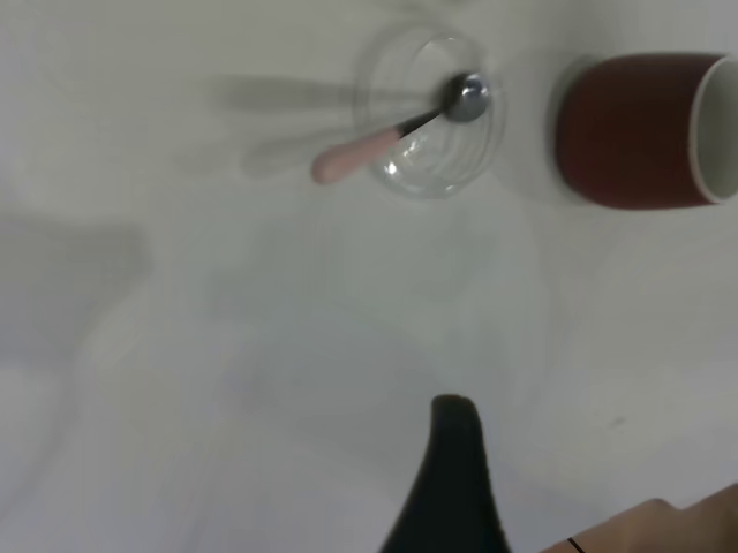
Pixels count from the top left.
Operator: Estimate the camera's range to the surface at (664, 88).
a: 37.4 cm b: 18.9 cm c: 74.1 cm
Robot: a
Operator: checking depth order, the surface at (490, 59) or the surface at (554, 388) nearer the camera?
a: the surface at (490, 59) b: the surface at (554, 388)
Robot: a
Operator: Could you work out the distance between the surface at (664, 88) and the surface at (554, 388)?
a: 34.9 cm b: 19.9 cm c: 61.4 cm
Robot: b
Operator: From the camera, how far is the surface at (377, 187)?
a: 52.0 cm b: 75.3 cm c: 35.9 cm
Robot: c
Operator: Has the surface at (103, 75) got more than 50 cm of space between it and the camera?
a: No b: Yes
Robot: a
Operator: How far apart are the surface at (377, 187) and the surface at (103, 75) in real space, point to point?
a: 50.8 cm b: 26.5 cm c: 13.9 cm d: 97.2 cm
Robot: c
Operator: How far is the surface at (607, 495) from where the picture was taken?
a: 482.1 cm b: 109.5 cm c: 52.2 cm d: 229.7 cm
Robot: c
